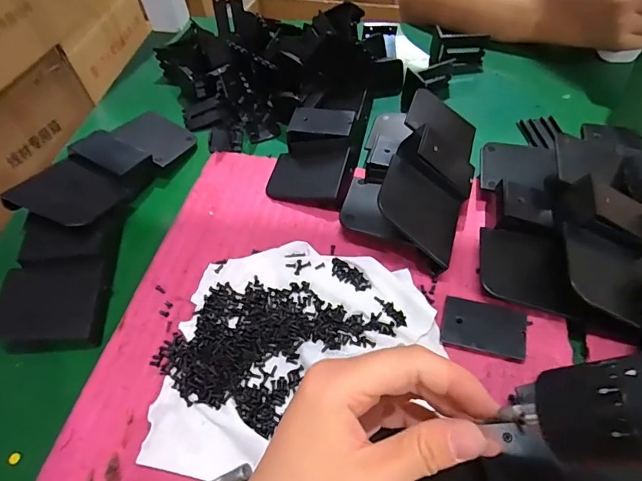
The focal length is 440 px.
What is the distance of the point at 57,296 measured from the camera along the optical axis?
13.23 inches

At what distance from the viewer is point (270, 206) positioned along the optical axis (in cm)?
38.7

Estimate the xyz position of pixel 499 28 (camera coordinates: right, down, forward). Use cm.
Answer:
(20.5, -24.3, 50.0)

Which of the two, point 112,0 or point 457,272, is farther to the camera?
point 112,0

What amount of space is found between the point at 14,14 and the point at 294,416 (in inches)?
53.65

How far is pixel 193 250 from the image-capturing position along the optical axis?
36.7 cm

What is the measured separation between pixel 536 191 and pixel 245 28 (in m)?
0.35

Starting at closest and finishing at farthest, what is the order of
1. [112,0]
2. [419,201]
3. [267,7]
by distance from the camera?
[419,201] → [267,7] → [112,0]

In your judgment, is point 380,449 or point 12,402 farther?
point 12,402

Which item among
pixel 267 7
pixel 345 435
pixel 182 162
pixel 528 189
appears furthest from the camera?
pixel 267 7

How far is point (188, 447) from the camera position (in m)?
0.28

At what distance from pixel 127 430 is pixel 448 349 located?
0.22 metres

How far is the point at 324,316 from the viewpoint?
1.039 ft

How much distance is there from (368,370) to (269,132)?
31.8 cm

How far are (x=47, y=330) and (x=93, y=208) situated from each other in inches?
4.02

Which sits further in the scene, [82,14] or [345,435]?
[82,14]

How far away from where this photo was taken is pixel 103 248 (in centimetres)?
36.6

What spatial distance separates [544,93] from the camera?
1.530ft

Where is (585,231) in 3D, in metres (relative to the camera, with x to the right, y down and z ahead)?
(0.181, -0.006, 0.297)

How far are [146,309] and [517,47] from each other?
501 mm

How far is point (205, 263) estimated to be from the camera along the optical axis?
35.6 centimetres

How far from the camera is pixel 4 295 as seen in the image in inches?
13.15

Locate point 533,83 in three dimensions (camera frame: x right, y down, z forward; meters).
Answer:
(0.234, -0.173, 0.480)
